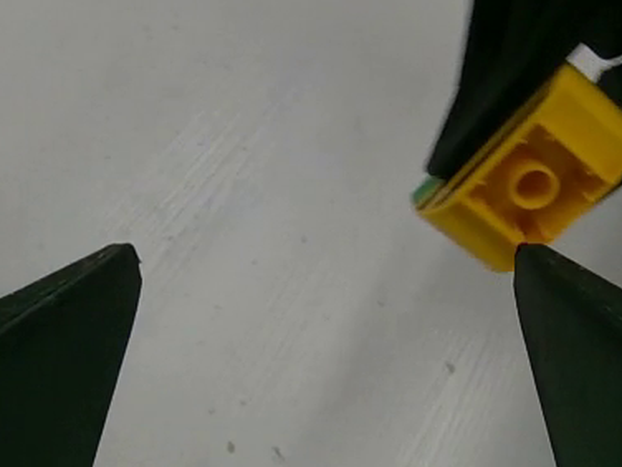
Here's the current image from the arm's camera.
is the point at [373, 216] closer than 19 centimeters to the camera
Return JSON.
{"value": false}
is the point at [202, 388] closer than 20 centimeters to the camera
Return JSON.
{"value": false}
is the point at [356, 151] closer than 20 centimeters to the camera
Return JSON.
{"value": false}
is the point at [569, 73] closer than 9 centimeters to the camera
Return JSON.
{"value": false}
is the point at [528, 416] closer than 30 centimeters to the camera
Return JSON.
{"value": false}
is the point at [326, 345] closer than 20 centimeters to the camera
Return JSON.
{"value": false}
